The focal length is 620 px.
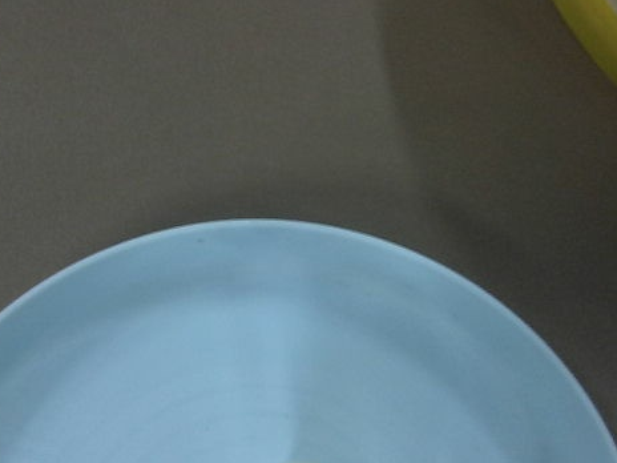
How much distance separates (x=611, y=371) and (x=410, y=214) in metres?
0.069

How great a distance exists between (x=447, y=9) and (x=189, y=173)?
0.273 ft

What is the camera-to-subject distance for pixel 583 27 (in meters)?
0.169

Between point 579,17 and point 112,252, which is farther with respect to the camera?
point 579,17

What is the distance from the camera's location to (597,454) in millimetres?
147

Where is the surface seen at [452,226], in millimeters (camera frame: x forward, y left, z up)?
(170, -39, 1)

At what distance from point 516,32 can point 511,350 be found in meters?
0.087

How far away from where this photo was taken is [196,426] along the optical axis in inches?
6.24

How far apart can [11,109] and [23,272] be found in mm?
44

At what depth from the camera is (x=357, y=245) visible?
0.148 m

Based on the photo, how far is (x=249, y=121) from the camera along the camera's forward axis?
169 mm

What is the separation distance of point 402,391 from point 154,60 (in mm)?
111

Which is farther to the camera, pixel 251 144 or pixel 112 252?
pixel 251 144

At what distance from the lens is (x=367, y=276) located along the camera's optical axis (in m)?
0.155

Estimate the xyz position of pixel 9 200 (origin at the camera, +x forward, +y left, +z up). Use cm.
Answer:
(16.4, 8.1, 0.9)

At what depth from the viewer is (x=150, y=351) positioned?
0.159m

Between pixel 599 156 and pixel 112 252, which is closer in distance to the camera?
pixel 112 252

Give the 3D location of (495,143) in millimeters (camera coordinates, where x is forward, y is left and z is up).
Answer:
(172, -51, 24)

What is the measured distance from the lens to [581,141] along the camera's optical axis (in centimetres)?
17.3

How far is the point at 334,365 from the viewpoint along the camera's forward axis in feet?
0.530

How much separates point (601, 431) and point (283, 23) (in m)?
0.131
